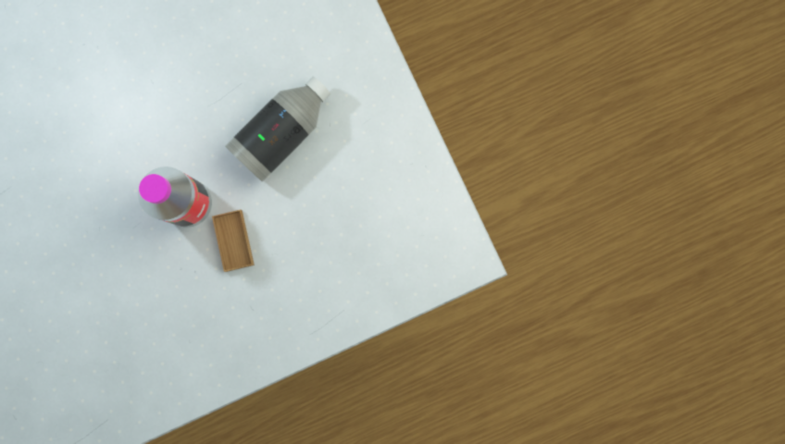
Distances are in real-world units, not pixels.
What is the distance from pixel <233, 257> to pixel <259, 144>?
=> 0.145 m
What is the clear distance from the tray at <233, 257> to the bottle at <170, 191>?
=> 0.007 m
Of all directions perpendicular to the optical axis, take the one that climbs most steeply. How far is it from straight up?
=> 85°
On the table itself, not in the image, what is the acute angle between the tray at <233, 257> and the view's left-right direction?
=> 77°
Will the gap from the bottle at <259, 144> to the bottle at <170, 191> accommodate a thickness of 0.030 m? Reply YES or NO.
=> YES
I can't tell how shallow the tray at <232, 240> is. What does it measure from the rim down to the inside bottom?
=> 0.008 m
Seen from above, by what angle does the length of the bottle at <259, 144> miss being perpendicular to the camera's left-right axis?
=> 45°
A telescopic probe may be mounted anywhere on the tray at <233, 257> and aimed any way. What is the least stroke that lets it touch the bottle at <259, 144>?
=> 0.043 m
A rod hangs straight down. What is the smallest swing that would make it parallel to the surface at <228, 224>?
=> 90°
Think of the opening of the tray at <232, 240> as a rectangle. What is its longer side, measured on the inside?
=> 0.066 m
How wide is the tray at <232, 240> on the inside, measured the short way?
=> 0.032 m
